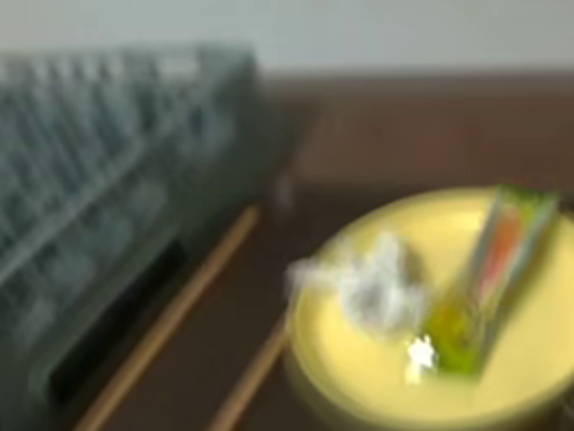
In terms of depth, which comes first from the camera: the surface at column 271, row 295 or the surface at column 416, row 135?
The surface at column 271, row 295

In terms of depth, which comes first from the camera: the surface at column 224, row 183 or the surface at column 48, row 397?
The surface at column 48, row 397

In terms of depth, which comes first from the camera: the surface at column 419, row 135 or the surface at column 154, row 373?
The surface at column 154, row 373

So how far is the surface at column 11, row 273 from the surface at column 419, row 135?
Around 34.2 cm

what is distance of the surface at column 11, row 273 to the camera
Around 42.6 cm

